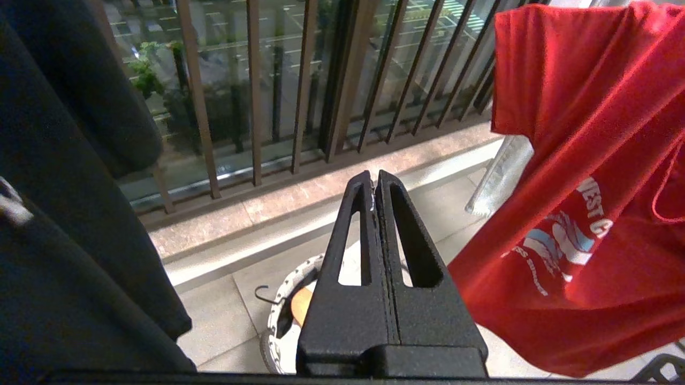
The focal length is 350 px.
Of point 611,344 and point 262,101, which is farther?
point 262,101

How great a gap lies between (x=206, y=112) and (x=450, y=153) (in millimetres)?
896

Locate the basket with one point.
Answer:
(281, 289)

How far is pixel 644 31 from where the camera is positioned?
0.34 metres

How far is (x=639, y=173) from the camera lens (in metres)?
0.40

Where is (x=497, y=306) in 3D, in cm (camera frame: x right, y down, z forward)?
(28.7, 20.4, 63.9)

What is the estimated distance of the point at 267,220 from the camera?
1.04 metres

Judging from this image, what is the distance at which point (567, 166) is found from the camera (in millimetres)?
441

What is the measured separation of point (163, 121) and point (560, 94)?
744 millimetres

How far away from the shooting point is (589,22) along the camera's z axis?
1.194ft

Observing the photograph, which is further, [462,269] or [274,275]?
[274,275]

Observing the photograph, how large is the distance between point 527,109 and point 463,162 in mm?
1042

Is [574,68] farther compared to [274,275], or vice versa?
[274,275]

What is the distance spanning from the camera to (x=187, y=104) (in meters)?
0.76

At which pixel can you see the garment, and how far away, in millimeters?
[578, 133], 410 millimeters

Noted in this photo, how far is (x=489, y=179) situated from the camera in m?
0.94

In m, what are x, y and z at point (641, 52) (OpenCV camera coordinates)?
(0.297, -0.143, 0.342)

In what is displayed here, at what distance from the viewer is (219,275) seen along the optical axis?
109.7 centimetres

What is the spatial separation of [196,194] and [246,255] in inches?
10.83
